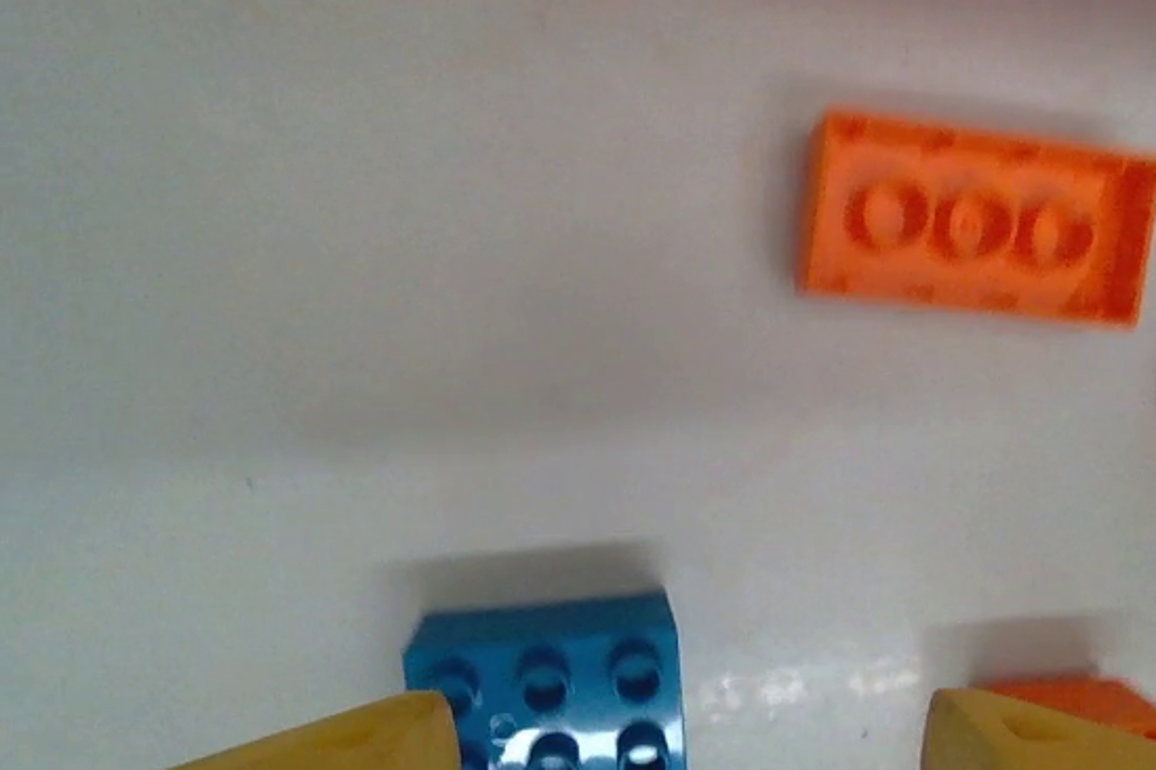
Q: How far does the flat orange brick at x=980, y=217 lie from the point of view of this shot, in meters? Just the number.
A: 0.153
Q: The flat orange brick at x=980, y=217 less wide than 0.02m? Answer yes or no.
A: No.
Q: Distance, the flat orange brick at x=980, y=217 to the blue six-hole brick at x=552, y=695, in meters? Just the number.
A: 0.116
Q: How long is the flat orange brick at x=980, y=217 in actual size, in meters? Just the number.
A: 0.065
